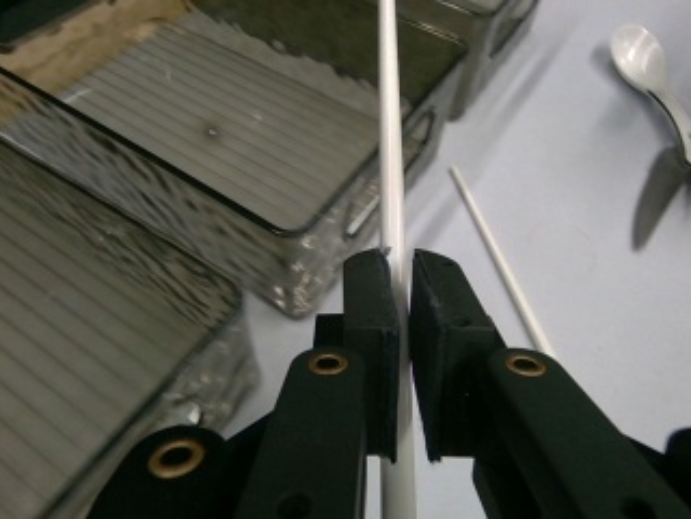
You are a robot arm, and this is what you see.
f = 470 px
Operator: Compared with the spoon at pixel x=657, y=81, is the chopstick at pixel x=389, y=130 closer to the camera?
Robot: yep
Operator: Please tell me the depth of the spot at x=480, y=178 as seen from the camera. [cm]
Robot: 29.5
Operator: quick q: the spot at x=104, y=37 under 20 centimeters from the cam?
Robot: nope
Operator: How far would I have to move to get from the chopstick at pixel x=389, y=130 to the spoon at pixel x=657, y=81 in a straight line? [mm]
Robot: 317
